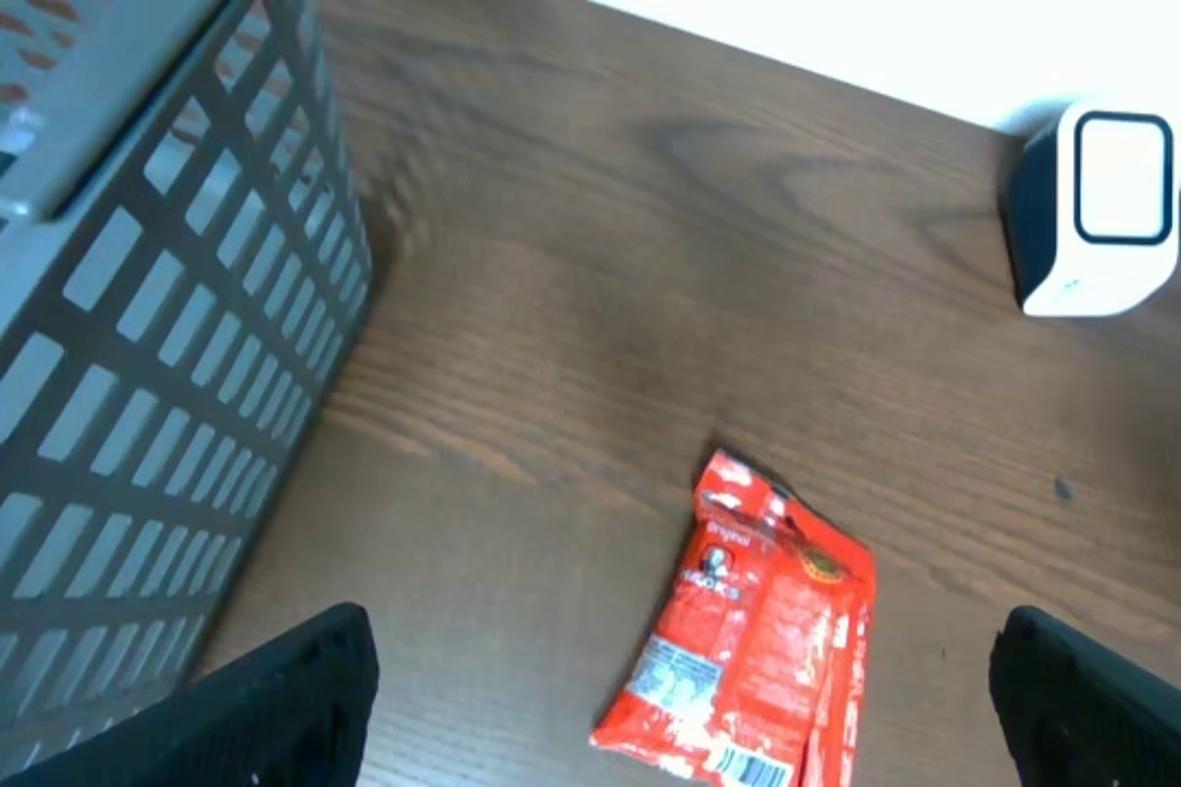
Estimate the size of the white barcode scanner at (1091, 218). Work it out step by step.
Physical span ~ 13.9 cm
Opposite edges: (1091, 103), (1091, 315)
Apparent span = 315 - 103 = 212 px
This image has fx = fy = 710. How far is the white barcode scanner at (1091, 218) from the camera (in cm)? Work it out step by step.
Distance = focal length * physical span / apparent span = 710 * 13.9 / 212 = 46.6 cm
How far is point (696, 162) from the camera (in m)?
0.495
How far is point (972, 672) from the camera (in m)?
0.419
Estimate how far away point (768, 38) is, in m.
0.520
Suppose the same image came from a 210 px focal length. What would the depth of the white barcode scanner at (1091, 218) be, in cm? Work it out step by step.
Distance = focal length * physical span / apparent span = 210 * 13.9 / 212 = 13.8 cm
